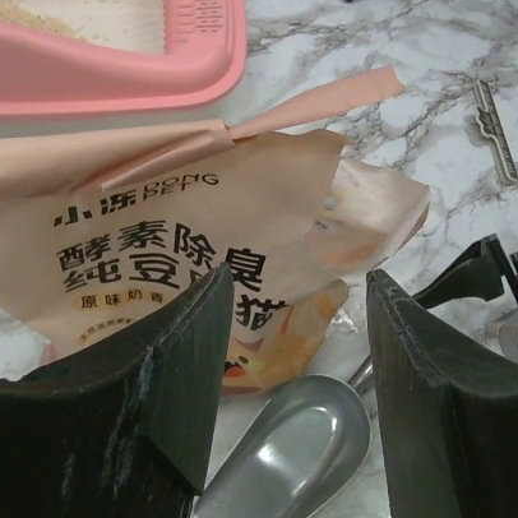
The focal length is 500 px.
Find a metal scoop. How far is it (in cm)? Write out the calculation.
Location: (306, 444)
Opposite edges: (257, 418), (344, 484)
Apparent size = sqrt((344 - 257)^2 + (484 - 418)^2) = 109 px
Real size: about 8.6 cm
Depth = focal length * real size / apparent size = 500 * 8.6 / 109 = 39.4 cm
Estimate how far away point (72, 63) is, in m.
0.383
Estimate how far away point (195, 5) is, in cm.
48.2
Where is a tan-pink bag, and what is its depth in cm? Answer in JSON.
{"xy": [77, 230], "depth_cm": 21.1}
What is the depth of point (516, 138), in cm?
59.9
